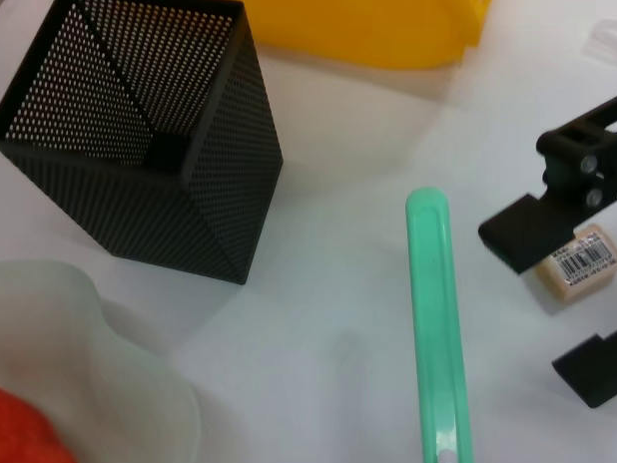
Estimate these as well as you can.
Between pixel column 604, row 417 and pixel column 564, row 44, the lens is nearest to pixel column 604, row 417.
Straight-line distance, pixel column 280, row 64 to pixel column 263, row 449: 202 millimeters.
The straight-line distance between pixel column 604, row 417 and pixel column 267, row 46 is 249 millimeters.
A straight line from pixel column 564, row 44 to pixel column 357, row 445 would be 233 millimeters long.
